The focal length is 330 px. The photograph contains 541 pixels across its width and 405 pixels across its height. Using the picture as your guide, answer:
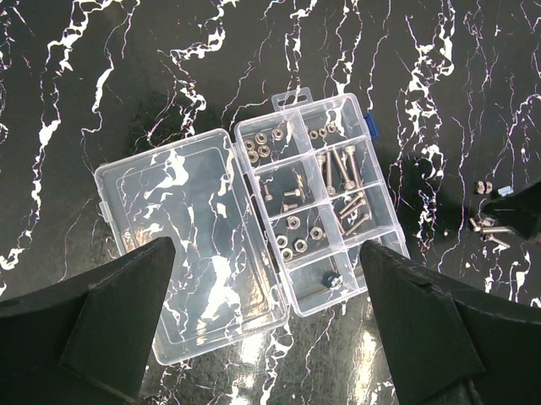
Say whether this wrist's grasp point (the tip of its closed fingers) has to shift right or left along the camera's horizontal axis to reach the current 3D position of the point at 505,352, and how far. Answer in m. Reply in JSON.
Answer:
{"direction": "right", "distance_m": 0.045}

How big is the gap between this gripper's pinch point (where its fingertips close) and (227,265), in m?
0.203

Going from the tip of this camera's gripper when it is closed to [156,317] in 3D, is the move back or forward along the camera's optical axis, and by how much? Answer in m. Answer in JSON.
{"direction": "back", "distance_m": 0.020}

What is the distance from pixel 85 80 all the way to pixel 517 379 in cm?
38.6

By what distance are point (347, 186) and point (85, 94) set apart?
286 mm

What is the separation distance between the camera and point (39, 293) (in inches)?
3.24

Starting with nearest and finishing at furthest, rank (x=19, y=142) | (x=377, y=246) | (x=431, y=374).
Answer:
(x=431, y=374) < (x=377, y=246) < (x=19, y=142)

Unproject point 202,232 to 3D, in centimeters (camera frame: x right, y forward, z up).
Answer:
(-7.1, 33.9, -2.8)

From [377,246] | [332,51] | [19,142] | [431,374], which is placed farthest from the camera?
[332,51]

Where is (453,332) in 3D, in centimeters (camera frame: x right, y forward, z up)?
(4.3, 7.7, -3.0)

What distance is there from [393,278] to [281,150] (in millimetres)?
264

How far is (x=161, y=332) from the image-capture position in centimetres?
32.5

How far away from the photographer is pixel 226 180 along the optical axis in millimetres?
347

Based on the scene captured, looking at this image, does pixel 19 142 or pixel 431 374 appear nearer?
pixel 431 374

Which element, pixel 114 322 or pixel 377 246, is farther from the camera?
pixel 377 246

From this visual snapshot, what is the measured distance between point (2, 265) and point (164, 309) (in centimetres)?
15.2

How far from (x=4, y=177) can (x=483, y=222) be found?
20.72 inches

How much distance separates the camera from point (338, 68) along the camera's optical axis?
382mm

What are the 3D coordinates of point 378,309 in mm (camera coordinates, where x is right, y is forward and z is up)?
(42, 128, -41)

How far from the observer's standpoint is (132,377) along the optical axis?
0.106 m

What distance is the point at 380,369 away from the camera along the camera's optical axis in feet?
1.214

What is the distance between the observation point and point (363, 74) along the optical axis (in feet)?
1.274

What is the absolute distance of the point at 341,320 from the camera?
36.4 centimetres

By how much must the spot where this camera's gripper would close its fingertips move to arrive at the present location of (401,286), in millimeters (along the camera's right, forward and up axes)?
(44, -42, -7)

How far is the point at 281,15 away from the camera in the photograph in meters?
0.372

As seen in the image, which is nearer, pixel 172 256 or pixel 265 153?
pixel 172 256

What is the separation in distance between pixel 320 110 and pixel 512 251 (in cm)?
30.5
